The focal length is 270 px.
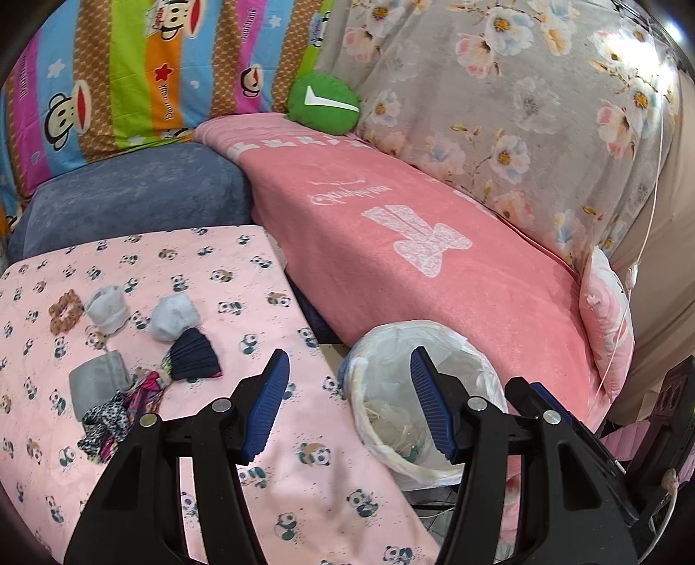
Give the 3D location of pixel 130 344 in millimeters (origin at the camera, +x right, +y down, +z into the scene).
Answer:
(-283, 81, 255)

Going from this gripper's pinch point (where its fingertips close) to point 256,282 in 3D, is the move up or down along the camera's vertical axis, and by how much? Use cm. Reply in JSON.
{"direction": "up", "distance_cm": 3.5}

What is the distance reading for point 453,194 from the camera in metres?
0.928

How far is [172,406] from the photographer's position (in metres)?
0.228

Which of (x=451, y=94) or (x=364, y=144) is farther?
(x=364, y=144)

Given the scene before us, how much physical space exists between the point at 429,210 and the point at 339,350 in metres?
0.456

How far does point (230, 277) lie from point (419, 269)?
0.332 meters

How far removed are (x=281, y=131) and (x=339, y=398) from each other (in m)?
0.987

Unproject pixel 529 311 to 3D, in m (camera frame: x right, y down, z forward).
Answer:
(0.417, 0.067, 0.511)

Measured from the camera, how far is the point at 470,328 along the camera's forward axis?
423 millimetres

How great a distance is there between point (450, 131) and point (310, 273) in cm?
78.8

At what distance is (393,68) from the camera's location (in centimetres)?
86.6

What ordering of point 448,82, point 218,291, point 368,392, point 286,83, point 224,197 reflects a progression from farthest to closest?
1. point 286,83
2. point 448,82
3. point 224,197
4. point 368,392
5. point 218,291

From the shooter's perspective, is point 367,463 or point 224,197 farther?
point 224,197

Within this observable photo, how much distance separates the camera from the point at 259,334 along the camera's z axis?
34.2 centimetres

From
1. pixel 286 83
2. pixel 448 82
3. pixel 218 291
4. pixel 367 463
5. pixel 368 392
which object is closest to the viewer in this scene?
pixel 367 463

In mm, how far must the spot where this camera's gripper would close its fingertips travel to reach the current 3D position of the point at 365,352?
226

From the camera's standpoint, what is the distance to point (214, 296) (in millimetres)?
360

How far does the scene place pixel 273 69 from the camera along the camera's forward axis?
843 mm

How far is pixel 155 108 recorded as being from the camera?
1.931 feet

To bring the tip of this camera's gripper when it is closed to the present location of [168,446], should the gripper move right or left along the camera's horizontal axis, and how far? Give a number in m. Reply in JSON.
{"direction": "left", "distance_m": 0.057}

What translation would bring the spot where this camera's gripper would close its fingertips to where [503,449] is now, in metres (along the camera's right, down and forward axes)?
(0.042, 0.011, -0.077)

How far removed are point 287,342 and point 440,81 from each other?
1.063 metres

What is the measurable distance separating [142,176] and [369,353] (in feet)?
2.541

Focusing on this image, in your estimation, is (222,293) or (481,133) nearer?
(222,293)

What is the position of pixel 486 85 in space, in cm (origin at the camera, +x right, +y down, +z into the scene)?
(50.2, -71.7, 68.0)

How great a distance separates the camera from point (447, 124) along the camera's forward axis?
86.9 centimetres
